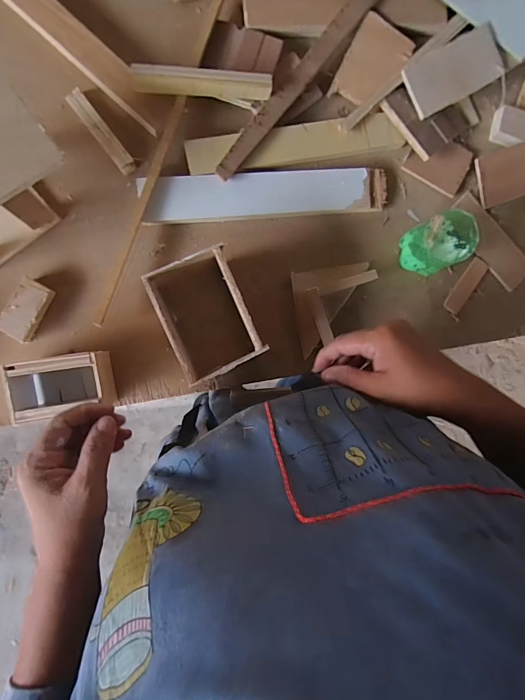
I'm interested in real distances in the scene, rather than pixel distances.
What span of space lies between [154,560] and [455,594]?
0.157 meters

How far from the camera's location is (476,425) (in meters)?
0.291

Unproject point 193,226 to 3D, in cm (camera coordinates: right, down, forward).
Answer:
(-7.8, -13.9, 42.7)

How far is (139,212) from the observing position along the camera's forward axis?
398 mm

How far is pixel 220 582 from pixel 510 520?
15.9cm

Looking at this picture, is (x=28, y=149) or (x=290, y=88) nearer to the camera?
(x=28, y=149)

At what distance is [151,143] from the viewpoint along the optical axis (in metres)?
0.416

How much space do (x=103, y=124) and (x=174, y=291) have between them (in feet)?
0.629

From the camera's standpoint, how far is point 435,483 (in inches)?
8.63

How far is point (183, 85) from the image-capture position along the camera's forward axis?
1.271 feet

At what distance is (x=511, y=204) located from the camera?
1.554 ft

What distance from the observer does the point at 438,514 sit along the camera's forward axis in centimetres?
19.9

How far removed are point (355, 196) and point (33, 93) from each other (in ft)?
1.180

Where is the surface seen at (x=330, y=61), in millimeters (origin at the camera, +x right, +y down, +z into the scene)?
(78, -332, 433)

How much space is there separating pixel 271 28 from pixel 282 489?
1.578 ft

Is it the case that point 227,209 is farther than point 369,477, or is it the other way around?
point 227,209

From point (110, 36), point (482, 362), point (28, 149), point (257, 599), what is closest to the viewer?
point (257, 599)

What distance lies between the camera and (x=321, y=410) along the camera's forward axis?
31.3cm

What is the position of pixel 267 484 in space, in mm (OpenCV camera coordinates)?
(4, 93, 259)

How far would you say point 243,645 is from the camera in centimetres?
16.9

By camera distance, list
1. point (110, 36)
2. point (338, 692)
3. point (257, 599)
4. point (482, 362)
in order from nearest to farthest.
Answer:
point (338, 692)
point (257, 599)
point (110, 36)
point (482, 362)

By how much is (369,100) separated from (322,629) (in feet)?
1.600

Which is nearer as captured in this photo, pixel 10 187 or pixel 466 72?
pixel 10 187
